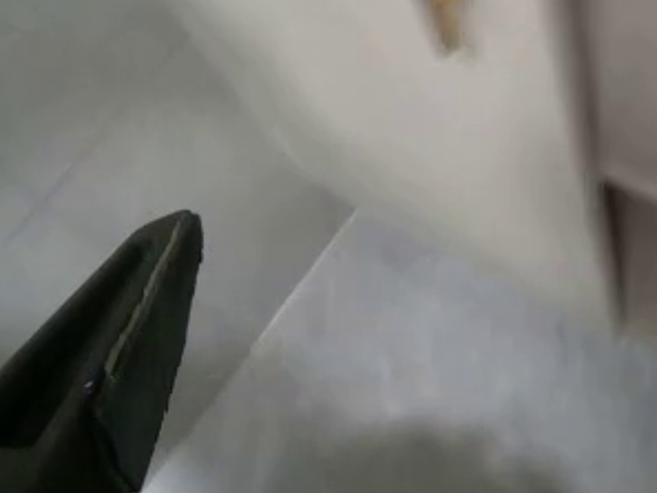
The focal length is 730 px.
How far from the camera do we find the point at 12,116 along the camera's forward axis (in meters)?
0.61

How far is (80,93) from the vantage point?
0.63 metres

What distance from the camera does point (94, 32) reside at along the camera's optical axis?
2.026 feet

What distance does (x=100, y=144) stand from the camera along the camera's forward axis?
666mm

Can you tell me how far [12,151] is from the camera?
0.62 m

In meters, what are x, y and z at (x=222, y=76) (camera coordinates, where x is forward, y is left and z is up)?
(0.716, 0.098, 0.163)

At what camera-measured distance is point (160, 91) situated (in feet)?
2.23

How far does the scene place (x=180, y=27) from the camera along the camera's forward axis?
0.67 metres

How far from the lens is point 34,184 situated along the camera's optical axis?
0.65 m

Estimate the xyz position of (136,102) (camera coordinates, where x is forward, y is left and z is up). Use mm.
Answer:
(669, 166, 127)

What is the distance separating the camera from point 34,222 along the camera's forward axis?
664 mm
